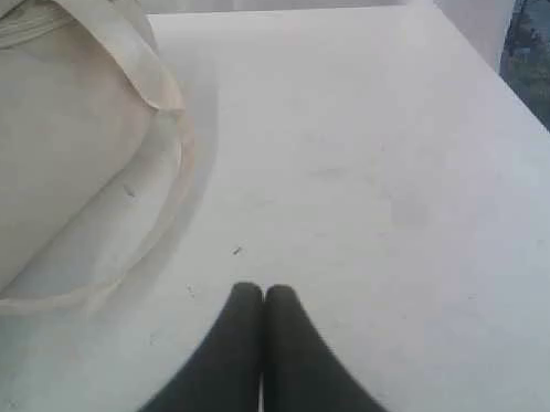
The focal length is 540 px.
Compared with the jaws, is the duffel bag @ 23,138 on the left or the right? left
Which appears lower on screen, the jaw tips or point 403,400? point 403,400
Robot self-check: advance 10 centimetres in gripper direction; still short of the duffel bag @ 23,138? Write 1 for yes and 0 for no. 1
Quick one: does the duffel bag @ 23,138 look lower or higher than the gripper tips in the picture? higher
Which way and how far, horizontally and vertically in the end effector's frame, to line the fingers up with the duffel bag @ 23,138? left by 14.4 centimetres, down by 2.0 centimetres
